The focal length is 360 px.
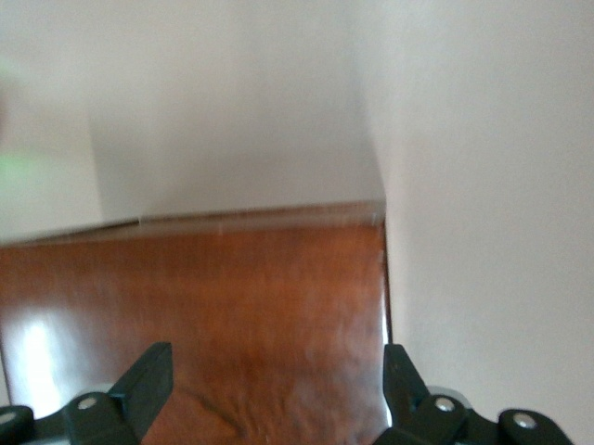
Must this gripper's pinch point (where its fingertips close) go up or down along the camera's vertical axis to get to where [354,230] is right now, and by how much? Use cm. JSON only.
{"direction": "up", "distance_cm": 6.0}

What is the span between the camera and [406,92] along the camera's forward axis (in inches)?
16.26

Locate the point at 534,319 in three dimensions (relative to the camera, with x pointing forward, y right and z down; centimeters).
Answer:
(41.0, 26.9, 10.7)

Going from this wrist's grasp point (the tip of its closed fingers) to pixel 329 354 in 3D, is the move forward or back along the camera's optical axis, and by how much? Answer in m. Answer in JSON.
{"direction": "forward", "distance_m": 0.084}

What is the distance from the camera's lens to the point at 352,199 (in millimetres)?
441

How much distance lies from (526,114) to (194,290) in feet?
1.265

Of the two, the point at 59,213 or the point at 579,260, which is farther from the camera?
the point at 59,213

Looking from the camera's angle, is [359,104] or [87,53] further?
[87,53]

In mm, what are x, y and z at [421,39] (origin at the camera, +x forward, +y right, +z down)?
(402, 137, -211)

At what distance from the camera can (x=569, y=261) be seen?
0.395 meters

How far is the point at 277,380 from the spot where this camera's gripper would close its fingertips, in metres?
0.108

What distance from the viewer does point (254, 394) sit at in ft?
0.872

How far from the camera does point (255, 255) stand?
25.1cm

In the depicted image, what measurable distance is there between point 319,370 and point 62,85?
1.779 ft

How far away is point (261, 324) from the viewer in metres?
0.257

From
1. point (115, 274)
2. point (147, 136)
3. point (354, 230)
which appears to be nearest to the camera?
point (354, 230)

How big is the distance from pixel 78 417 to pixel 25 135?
0.604 m

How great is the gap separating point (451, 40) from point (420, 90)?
0.061m

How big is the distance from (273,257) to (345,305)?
0.059 metres

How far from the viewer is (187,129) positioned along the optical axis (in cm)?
48.1

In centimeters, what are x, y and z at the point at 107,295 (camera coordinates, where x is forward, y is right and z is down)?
(28.5, -15.4, 5.5)

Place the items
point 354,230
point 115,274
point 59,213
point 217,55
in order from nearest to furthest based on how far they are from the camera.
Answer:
point 354,230
point 115,274
point 217,55
point 59,213

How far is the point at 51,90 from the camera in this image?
524 mm

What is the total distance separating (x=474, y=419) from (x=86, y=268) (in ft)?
0.948

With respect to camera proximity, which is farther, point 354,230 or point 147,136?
point 147,136

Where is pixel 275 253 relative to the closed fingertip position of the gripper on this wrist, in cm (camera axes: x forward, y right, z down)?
(8.4, -0.7, -4.4)

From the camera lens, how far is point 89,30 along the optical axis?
497 mm
